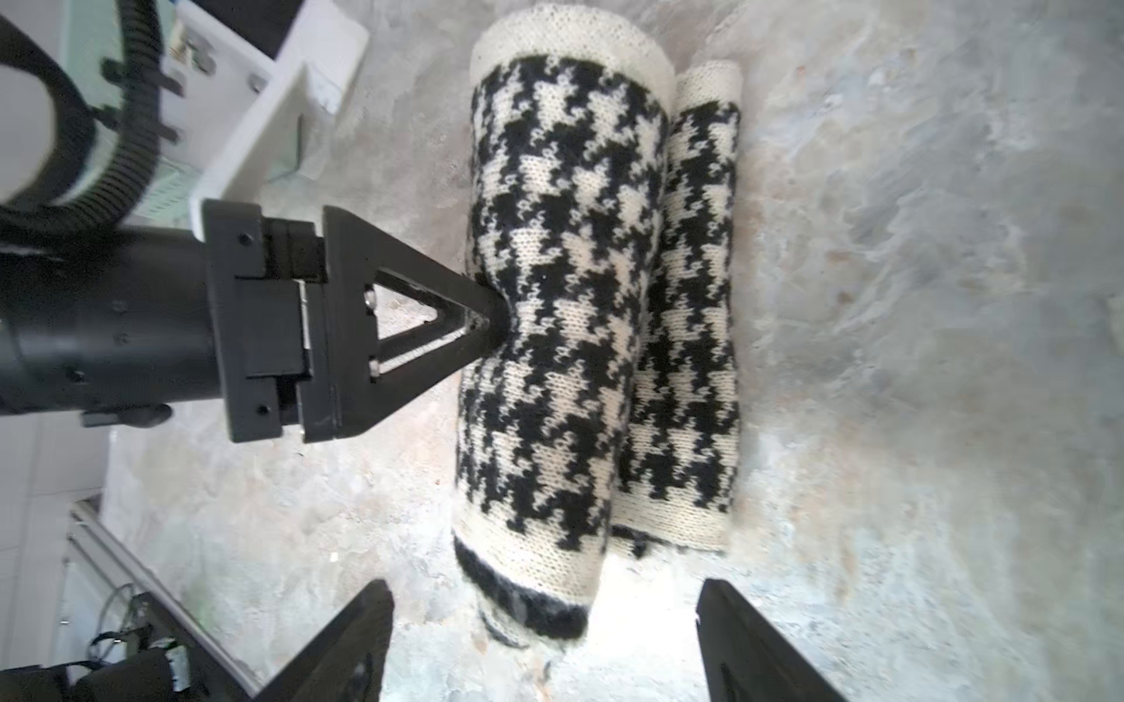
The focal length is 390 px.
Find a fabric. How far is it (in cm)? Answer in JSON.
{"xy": [681, 444], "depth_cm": 18.7}
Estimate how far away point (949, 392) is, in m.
0.157
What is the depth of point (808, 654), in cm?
17.2
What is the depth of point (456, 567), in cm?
25.7
